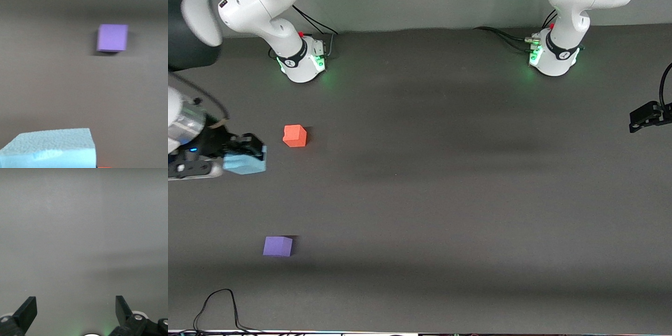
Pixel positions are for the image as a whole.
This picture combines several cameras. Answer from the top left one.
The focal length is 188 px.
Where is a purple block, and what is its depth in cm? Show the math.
Pixel: (112, 37)
Edges: (96, 38), (127, 38)
Span in the image = 127 - 96 = 31 px
Physical span ≈ 7.4 cm
Distance = focal length × physical span / span in the image = 188 × 7.4 / 31 = 44.9 cm
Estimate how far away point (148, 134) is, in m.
0.561
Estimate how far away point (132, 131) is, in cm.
56.3
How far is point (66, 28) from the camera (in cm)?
51.9
